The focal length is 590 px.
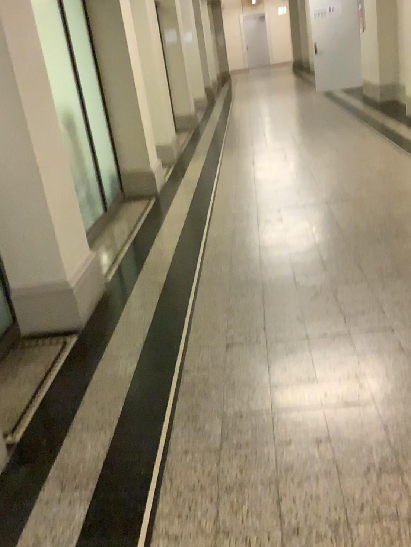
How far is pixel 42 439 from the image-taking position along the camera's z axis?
2481mm

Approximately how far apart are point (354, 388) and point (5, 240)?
201 cm

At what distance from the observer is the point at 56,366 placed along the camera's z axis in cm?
309

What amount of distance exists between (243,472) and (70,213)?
80.0 inches

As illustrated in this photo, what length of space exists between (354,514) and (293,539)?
0.21 meters

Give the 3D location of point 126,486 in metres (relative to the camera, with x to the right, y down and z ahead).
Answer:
(-0.29, 0.76, 2.12)

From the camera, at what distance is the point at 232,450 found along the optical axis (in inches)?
87.9

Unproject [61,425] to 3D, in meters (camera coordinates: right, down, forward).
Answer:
(-0.62, 0.66, 2.57)

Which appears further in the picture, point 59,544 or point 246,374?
point 246,374

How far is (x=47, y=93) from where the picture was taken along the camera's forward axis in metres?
3.43

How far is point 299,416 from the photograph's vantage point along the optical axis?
7.78ft

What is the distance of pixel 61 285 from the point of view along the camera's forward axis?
10.9 feet

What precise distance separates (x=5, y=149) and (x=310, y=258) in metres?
2.12

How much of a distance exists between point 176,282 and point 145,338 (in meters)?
0.83

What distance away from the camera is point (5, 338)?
3312mm

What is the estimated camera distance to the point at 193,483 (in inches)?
82.0

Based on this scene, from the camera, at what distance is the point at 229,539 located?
5.94 feet

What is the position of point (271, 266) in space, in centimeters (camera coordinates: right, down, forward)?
(45, -5, 407)

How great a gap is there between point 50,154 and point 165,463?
76.7 inches
